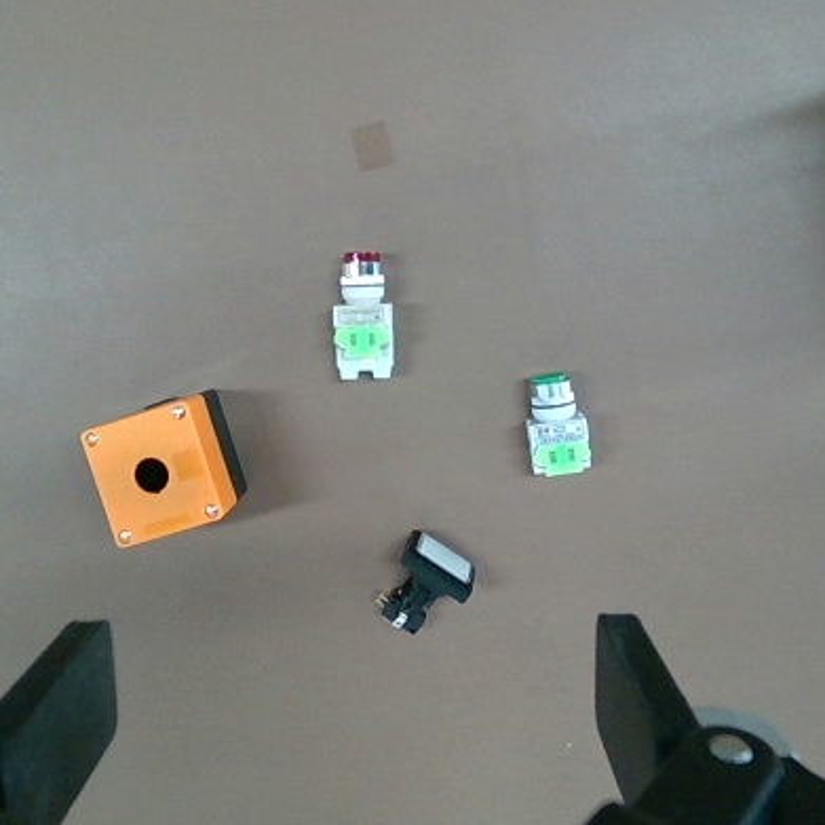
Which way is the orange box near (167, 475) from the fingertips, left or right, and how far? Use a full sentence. The side offset from the fingertips to the orange box works out to 5.7 inches to the left.
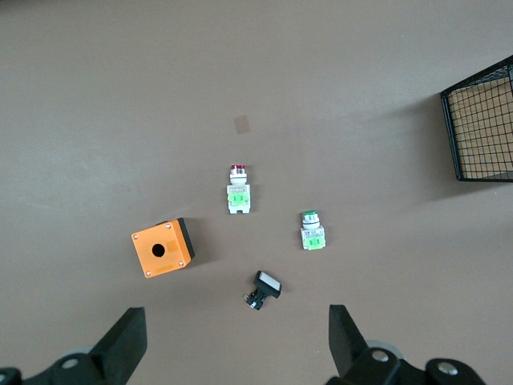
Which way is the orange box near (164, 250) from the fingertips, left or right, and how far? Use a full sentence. The side offset from the fingertips to the orange box works out to 5.7 inches to the left.
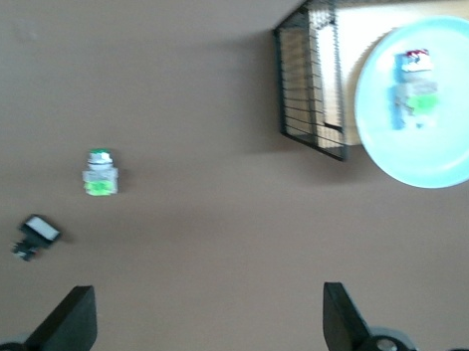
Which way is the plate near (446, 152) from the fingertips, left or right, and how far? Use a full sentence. The side offset from the fingertips to the plate works out to 9.9 inches to the right.
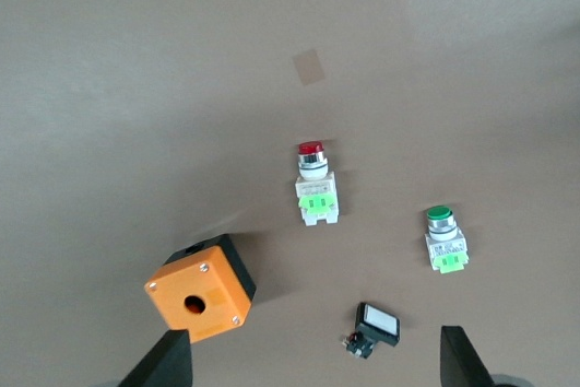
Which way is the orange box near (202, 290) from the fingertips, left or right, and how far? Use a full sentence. The side offset from the fingertips to the orange box works out to 5.0 inches to the left.
